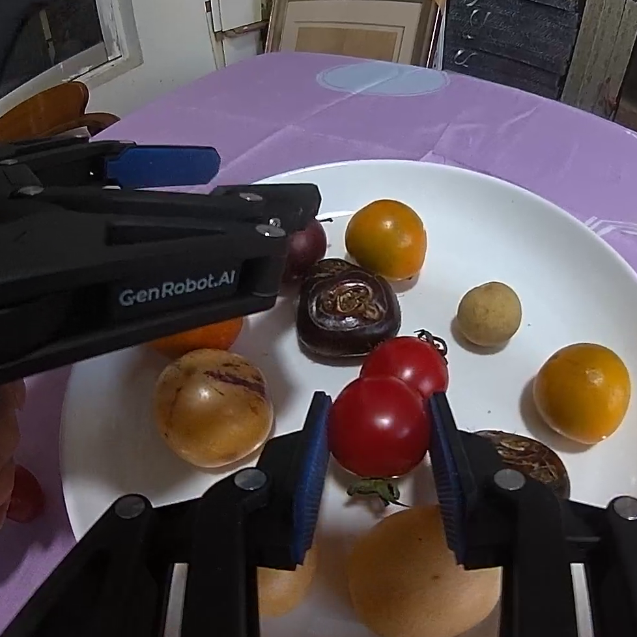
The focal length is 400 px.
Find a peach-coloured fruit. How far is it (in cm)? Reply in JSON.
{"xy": [423, 574], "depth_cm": 8.7}
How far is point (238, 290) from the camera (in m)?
0.089
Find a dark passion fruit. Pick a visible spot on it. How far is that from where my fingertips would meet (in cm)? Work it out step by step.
Where the fingertips would meet: at (380, 416), depth ≈ 12.9 cm
Dark passion fruit: at (348, 311), depth ≈ 15.9 cm
Forward = object depth - fingertip depth = 15.9 - 12.9 = 3.0 cm
Right of the fingertips ≈ -1.2 cm
Down from the fingertips ≈ -3.4 cm
Distance = √(forward² + right² + down²) = √(3.0² + (-1.2)² + (-3.4)²) = 4.7 cm
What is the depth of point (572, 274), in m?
0.183
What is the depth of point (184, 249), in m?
0.071
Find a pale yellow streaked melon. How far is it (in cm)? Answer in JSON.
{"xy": [212, 405], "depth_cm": 11.8}
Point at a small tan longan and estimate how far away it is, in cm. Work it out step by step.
Pixel: (490, 314)
Edges: (476, 347), (502, 283)
Apparent size = √((502 - 476)² + (347 - 283)²) = 69 px
True size ≈ 2.9 cm
Distance from the camera = focal length × true size / apparent size = 400 × 2.9 / 69 = 16.8 cm
